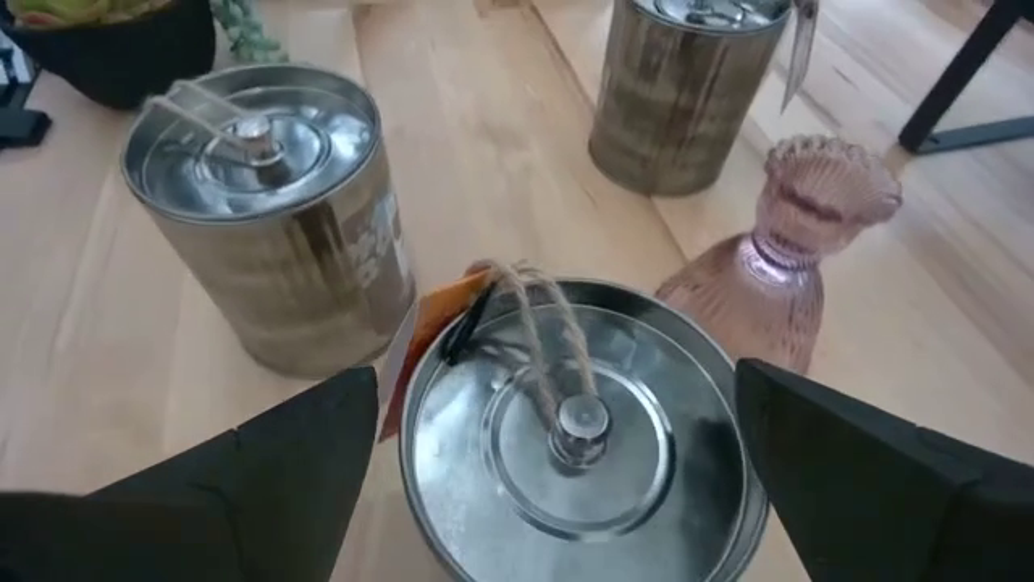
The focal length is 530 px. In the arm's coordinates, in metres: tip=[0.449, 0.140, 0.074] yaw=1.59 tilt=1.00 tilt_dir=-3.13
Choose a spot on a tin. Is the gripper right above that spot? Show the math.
Tin: pixel (256, 168)
Where the gripper would land: (541, 505)
Gap right in the image: about -0.088 m
Gap up in the image: about 0.074 m
Image right, in the arm's axes = (cos(yaw), sin(yaw)) = (cos(1.59), sin(1.59)) = (-0.019, 1.000)
Image up, in the arm's axes = (-sin(yaw), cos(yaw)) = (-1.000, -0.019)
Move = gap right * image right + gap up * image up = -0.088 * (-0.019, 1.000) + 0.074 * (-1.000, -0.019) = (-0.072, -0.089) m
Target = tip + move = (0.449, 0.140) + (-0.072, -0.089) = (0.377, 0.051) m
Distance to move = sqrt((-0.072)^2 + (-0.089)^2) = 0.114 m
Lined up (within 0.02 m)? 0.114 >= 0.02, so no
